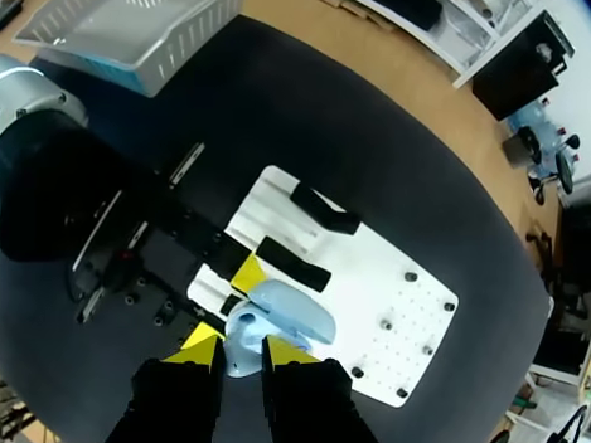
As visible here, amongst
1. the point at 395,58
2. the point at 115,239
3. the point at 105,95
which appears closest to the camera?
the point at 115,239

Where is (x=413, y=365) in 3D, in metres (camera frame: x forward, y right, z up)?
(0.273, 0.154, -0.172)

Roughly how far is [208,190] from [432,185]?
0.279 m

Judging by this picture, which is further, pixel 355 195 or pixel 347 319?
pixel 355 195

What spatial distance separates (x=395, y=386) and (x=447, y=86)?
6.094ft

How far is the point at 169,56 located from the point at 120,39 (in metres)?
0.157

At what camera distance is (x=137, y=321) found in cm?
22.2

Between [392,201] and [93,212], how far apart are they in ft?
0.957

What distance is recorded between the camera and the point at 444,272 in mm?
305

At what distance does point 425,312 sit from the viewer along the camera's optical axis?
28.5 centimetres

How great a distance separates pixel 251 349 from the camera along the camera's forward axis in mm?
120

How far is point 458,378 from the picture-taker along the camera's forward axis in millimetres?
292

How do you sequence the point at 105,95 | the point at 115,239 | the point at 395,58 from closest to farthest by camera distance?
the point at 115,239 < the point at 105,95 < the point at 395,58

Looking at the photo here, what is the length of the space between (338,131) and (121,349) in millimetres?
346

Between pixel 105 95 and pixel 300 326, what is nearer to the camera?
pixel 300 326

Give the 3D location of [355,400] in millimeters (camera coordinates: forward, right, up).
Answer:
(257, 80, -207)

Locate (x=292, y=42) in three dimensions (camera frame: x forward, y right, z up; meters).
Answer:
(0.319, 0.007, 0.256)

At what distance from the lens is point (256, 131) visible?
0.281 m

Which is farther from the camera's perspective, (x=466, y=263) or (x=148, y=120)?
(x=466, y=263)

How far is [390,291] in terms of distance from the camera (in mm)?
278

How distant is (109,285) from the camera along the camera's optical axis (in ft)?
0.377

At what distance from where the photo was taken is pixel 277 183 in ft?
0.888

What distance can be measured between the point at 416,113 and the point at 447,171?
1.200m
